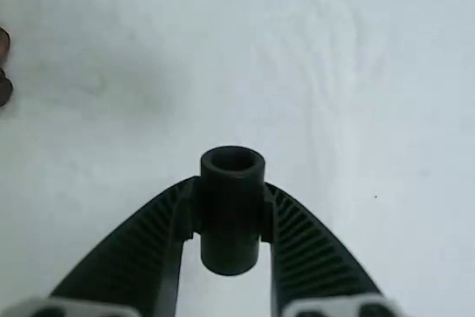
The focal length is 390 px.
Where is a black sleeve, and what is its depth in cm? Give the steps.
Pixel: (230, 210)
Endpoints: (232, 146), (232, 275)
Span in the image = 275 − 146 = 129 px
Physical span ≈ 4.3 cm
Depth = focal length × physical span / span in the image = 390 × 4.3 / 129 = 13.0 cm
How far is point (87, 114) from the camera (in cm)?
19.0
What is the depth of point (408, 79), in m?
0.182
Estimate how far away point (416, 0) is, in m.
0.174
